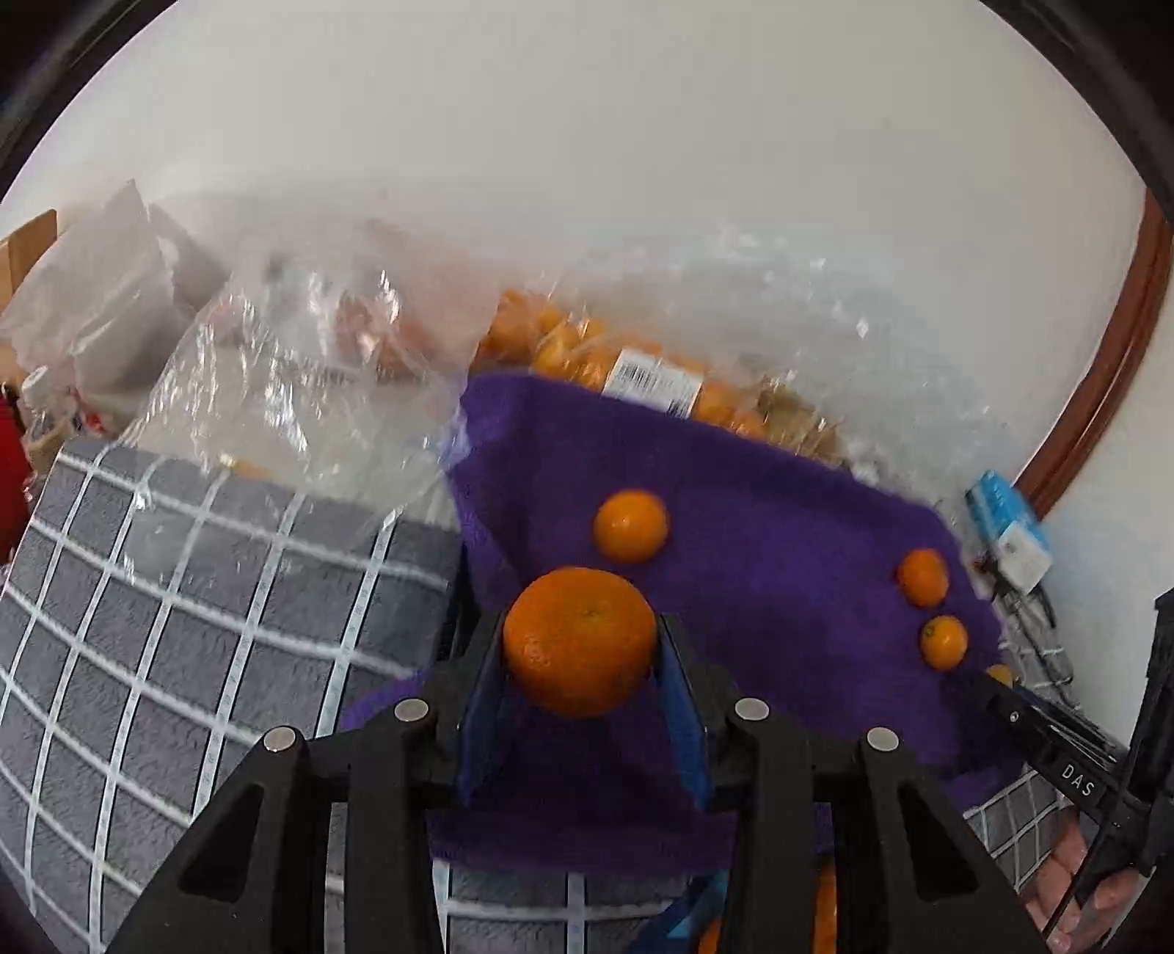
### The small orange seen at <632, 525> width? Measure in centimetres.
3.3 centimetres.

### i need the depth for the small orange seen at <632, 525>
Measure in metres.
0.184 metres.

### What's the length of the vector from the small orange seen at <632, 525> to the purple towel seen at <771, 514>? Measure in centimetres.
11.7 centimetres.

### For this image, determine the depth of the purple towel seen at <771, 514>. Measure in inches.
10.0 inches.

